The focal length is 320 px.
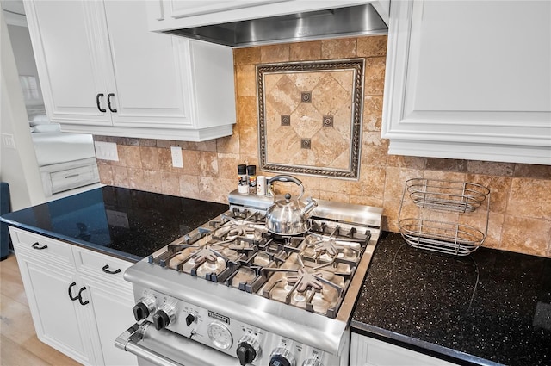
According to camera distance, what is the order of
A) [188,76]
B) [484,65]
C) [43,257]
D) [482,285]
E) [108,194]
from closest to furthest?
1. [484,65]
2. [482,285]
3. [188,76]
4. [43,257]
5. [108,194]

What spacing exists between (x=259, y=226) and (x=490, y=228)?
918mm

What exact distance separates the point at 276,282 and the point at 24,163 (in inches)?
115

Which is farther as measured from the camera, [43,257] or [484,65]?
[43,257]

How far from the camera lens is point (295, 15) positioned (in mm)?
1181

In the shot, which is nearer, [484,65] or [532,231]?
[484,65]

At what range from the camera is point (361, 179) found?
56.0 inches

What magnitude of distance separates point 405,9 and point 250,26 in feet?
2.06

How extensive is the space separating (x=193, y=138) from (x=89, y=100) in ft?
2.06

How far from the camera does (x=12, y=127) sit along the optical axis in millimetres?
2777

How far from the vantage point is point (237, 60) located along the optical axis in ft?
5.14

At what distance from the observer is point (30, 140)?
9.49 feet

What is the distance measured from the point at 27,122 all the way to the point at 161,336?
2678mm

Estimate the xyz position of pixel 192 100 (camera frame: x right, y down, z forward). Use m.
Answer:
(-0.35, -0.35, 1.37)

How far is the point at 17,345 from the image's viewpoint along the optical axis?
2049mm

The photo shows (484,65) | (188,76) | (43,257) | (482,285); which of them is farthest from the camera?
(43,257)

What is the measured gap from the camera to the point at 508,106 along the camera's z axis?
0.86 metres

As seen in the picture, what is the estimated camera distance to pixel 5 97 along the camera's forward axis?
107 inches

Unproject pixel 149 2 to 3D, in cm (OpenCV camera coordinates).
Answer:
(-43, -62, 111)

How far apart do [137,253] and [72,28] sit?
113 centimetres

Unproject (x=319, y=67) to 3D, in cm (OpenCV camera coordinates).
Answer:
(19, -49, 138)

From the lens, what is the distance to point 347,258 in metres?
1.13

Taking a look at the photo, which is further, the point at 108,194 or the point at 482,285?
the point at 108,194
